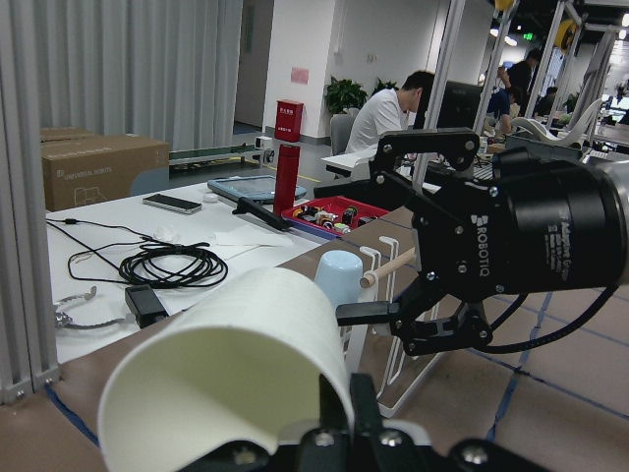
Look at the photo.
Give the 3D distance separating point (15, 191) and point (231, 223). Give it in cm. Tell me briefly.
The distance of point (15, 191) from point (231, 223) is about 65.5 centimetres.
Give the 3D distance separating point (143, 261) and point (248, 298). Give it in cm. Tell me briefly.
The distance of point (143, 261) from point (248, 298) is about 78.1 centimetres.
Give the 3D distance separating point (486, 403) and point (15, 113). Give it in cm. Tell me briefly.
The distance of point (486, 403) from point (15, 113) is about 59.1 centimetres.
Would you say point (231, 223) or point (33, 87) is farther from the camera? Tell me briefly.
Looking at point (231, 223) and point (33, 87), the one further back is point (231, 223).
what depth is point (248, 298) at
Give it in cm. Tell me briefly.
Point (248, 298) has a depth from the camera of 15.7 centimetres.
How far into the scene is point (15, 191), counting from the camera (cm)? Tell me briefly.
The camera sees point (15, 191) at a depth of 43.4 centimetres.
